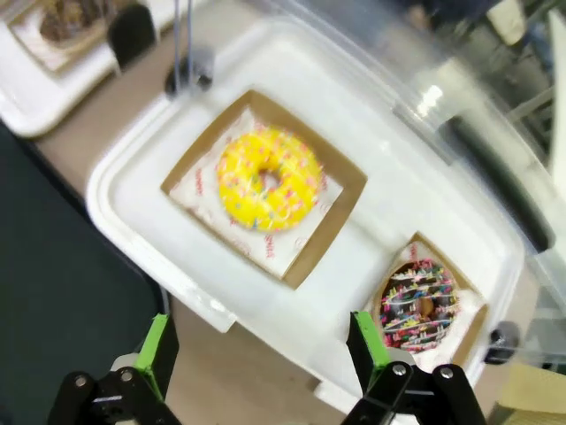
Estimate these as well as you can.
(1) Could you check if the square brown cardboard holder near (322, 232) is closer to the camera than 10cm?
Solution: No
(2) Could you check if pixel (336, 204) is closer to the camera than 20cm?
Solution: No
(3) Could you check if pixel (384, 235) is closer to the camera than 10cm?
Solution: No
(4) Could you check if pixel (52, 113) is closer to the camera than 9.8cm?
Solution: No
(5) Could you check if pixel (447, 274) is closer to the camera than 60cm?
Solution: Yes
(6) Could you check if pixel (286, 301) is closer to the camera than 20cm?
Solution: No
(7) camera to pixel (290, 158) distance pls
Roughly is fine. Reply in plain English.
Solution: The distance between the lens and pixel (290, 158) is 28cm.
